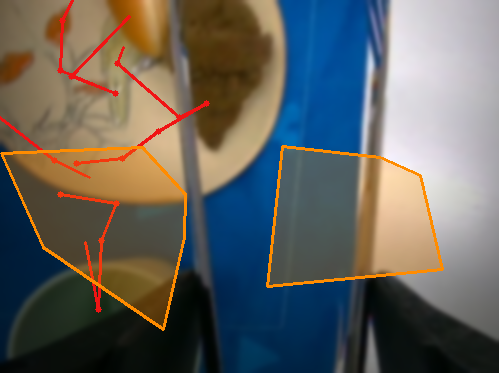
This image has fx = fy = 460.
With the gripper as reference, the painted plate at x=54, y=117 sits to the left.
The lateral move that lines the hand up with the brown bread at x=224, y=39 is 4.3 cm to the left.
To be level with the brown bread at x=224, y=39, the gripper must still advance 18.0 cm.
